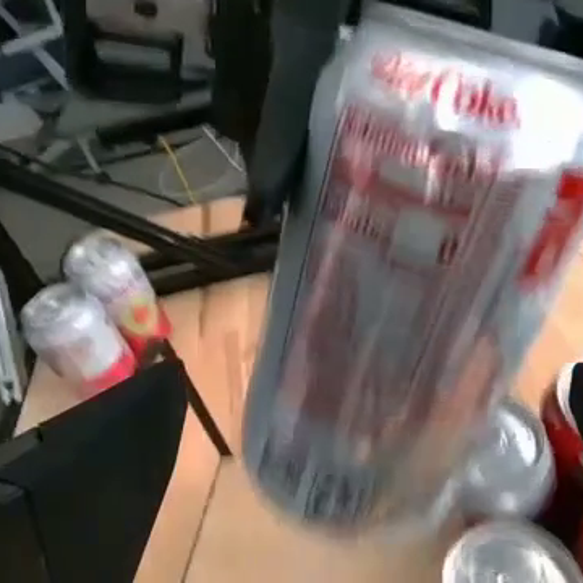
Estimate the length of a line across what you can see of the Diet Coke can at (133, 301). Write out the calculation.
True size ≈ 12.5 cm
Edges: (80, 241), (164, 337)
Apparent size = √((164 − 80)² + (337 − 241)²) = 128 px
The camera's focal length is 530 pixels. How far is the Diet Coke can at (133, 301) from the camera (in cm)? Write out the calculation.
Depth = focal length × true size / apparent size = 530 × 12.5 / 128 = 51.8 cm
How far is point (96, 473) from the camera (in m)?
0.072
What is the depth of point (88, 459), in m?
0.070
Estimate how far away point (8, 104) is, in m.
2.477
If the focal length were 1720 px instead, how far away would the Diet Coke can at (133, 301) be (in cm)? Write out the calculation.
Depth = focal length × true size / apparent size = 1720 × 12.5 / 128 = 168.0 cm
